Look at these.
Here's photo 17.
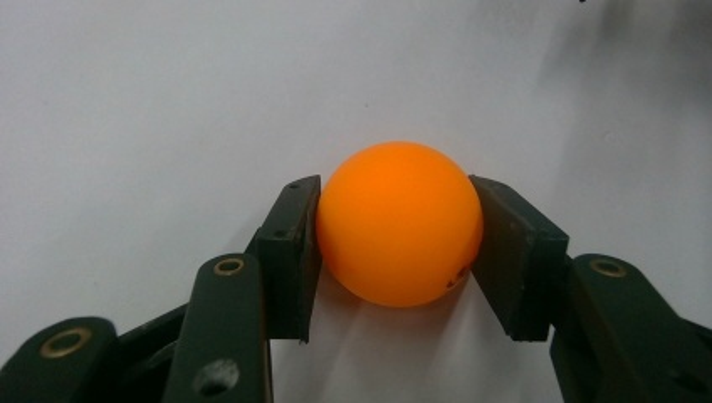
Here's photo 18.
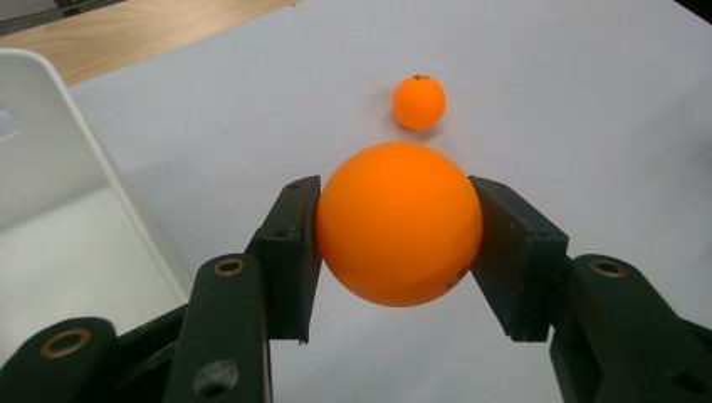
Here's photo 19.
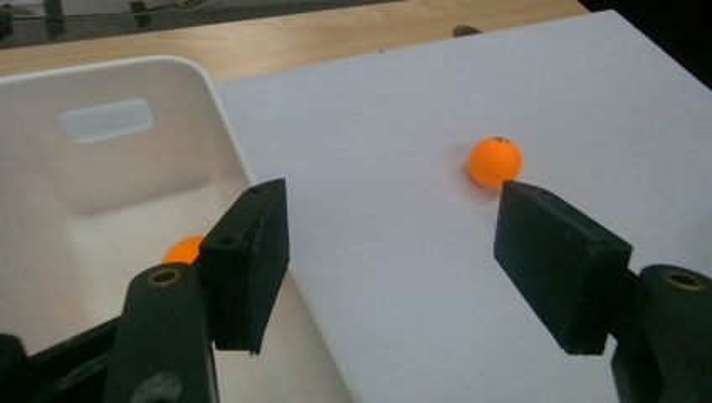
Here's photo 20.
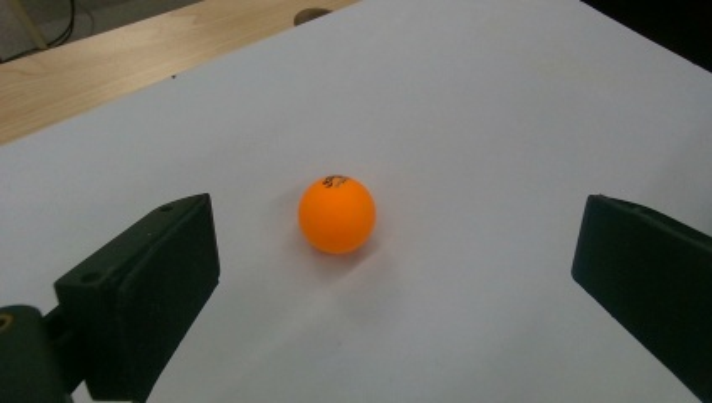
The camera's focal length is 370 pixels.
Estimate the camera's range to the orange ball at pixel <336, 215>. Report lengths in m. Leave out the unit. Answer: 0.176
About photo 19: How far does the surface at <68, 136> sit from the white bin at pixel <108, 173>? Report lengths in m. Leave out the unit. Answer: 0.031
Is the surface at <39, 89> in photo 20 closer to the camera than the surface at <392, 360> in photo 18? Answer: Nope.
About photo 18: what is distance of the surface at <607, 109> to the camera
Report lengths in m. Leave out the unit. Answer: 0.329
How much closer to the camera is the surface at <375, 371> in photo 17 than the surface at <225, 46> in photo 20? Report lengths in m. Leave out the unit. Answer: 0.219
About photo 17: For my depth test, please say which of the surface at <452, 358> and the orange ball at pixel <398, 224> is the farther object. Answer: surface at <452, 358>
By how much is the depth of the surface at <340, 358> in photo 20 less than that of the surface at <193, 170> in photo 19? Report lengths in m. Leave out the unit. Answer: 0.062
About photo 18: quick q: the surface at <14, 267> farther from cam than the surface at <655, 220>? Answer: Nope.
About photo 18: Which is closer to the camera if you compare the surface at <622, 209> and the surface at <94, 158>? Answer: surface at <94, 158>
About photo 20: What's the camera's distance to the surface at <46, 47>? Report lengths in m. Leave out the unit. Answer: 1.149
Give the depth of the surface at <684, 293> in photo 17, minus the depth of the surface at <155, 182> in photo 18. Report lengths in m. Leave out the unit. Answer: -0.141
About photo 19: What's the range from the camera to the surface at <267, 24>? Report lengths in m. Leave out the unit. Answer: 0.386
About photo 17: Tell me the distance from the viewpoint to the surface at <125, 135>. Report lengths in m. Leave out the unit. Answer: 0.128
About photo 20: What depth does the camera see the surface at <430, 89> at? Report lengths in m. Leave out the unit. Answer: 0.282
